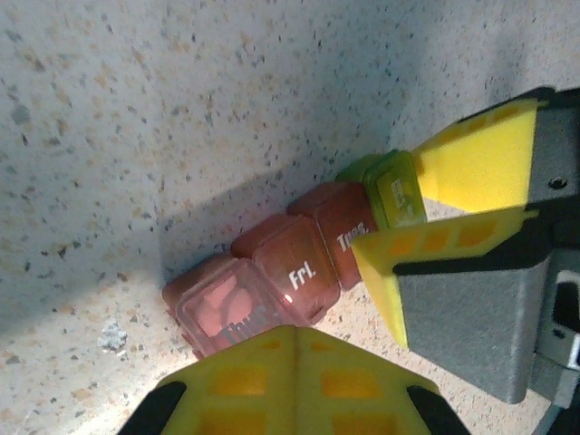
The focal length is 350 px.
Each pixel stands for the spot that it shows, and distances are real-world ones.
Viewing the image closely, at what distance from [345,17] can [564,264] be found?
0.437ft

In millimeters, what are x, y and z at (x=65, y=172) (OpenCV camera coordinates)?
(-66, -13, 102)

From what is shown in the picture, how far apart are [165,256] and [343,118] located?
3.89 inches

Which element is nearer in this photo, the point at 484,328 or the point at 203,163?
the point at 484,328

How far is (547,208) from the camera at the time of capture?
3.44 inches

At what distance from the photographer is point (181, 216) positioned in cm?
12.3

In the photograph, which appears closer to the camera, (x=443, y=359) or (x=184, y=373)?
(x=184, y=373)

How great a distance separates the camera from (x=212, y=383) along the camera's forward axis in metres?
0.06

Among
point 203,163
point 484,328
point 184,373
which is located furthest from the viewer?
point 203,163

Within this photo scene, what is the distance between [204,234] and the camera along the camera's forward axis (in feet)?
0.42

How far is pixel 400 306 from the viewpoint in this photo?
108mm

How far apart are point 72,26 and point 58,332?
0.09 metres

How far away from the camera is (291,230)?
125mm

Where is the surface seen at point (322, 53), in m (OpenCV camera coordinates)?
(0.014, -0.071, 0.152)

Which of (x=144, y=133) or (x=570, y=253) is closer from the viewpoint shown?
(x=570, y=253)

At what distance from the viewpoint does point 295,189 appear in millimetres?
150

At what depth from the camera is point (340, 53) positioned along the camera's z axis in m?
0.16

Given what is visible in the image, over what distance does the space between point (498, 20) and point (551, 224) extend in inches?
8.51

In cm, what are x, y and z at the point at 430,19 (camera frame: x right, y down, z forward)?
(7.8, -10.9, 19.3)

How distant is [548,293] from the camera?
0.09 metres

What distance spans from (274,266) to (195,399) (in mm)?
64

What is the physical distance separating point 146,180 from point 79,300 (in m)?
0.04

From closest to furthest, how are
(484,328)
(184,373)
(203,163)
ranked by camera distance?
(184,373), (484,328), (203,163)
